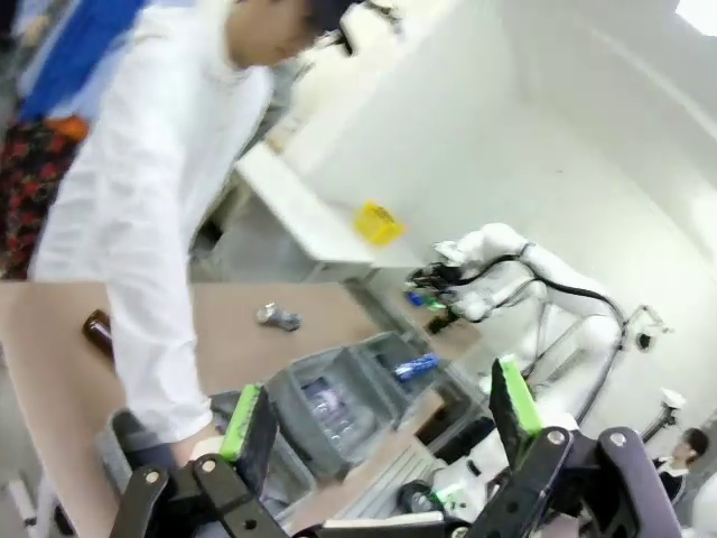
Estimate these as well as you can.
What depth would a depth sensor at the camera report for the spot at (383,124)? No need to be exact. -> Roughly 2.5 meters.
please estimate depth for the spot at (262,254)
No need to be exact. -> Estimated at 2.6 meters.
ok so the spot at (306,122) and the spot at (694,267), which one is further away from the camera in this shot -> I'd go with the spot at (694,267).
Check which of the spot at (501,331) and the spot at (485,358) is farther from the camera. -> The spot at (501,331).
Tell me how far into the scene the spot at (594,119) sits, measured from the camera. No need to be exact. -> 2.8 meters, roughly.
